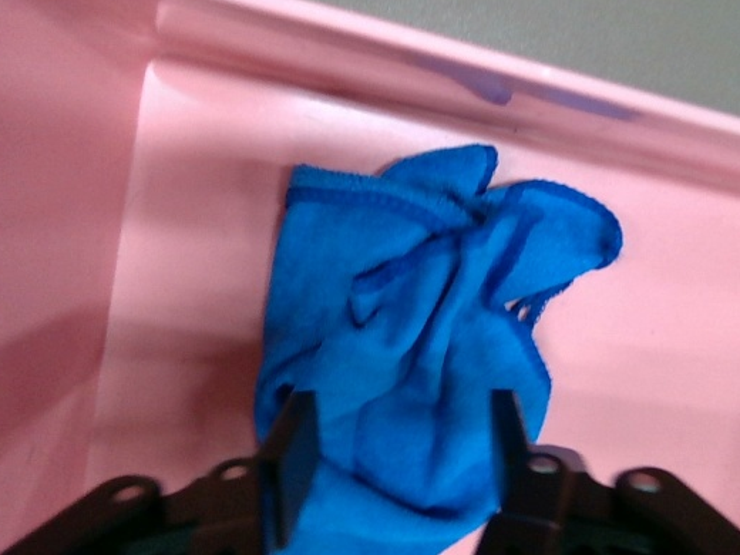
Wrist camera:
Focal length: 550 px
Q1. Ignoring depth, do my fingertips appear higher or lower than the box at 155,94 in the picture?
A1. In the picture, the fingertips appear lower than the box at 155,94.

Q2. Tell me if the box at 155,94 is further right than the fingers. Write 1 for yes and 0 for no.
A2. 0

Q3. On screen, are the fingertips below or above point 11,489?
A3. In the picture, the fingertips are above point 11,489.

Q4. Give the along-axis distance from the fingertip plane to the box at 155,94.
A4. 42mm from the fingertips.

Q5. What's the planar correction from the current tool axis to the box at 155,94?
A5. Shift 89mm left and 99mm up.

